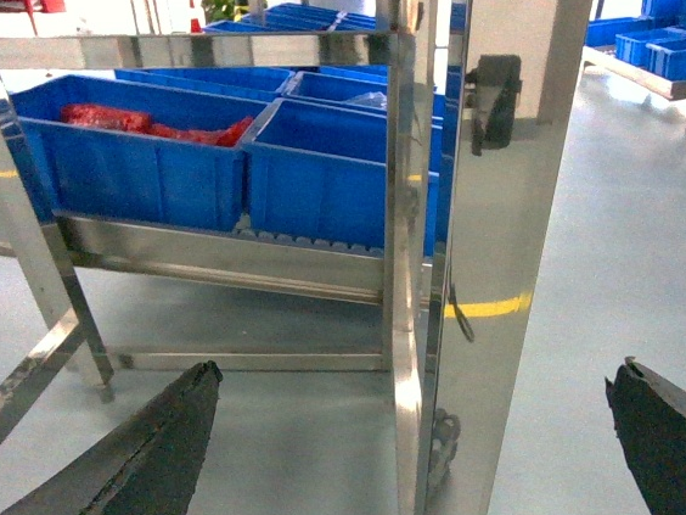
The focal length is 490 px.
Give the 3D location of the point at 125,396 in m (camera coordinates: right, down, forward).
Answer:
(-0.427, 0.274, 0.978)

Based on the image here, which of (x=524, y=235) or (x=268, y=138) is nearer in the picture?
(x=524, y=235)

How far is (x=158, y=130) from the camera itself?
1.082m

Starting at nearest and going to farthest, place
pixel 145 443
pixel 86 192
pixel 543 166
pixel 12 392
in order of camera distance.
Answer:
1. pixel 145 443
2. pixel 543 166
3. pixel 12 392
4. pixel 86 192

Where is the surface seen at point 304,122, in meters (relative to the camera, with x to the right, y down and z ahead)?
(-0.089, -0.315, 1.152)

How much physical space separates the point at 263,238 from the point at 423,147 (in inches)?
13.97

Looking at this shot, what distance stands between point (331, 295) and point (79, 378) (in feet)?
1.817

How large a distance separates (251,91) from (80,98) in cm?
38.8

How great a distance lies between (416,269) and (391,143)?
203 millimetres

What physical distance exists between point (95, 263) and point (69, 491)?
965 mm

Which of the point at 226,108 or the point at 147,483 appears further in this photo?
the point at 226,108

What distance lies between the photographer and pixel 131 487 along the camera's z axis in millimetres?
75

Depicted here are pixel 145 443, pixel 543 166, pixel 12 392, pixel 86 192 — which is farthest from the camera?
pixel 86 192

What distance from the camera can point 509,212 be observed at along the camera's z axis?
0.181 metres

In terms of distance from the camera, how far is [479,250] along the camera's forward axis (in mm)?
189

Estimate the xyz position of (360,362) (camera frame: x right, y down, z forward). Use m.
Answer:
(0.035, 0.207, 0.963)

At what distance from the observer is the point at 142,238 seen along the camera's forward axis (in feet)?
2.947

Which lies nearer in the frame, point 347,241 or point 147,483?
point 147,483

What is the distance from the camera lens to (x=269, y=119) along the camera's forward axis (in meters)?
0.985

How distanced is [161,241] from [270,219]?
0.199m

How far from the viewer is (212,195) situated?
90.6 centimetres

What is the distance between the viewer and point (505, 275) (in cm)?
19.3

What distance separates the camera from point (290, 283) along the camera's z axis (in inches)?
36.56
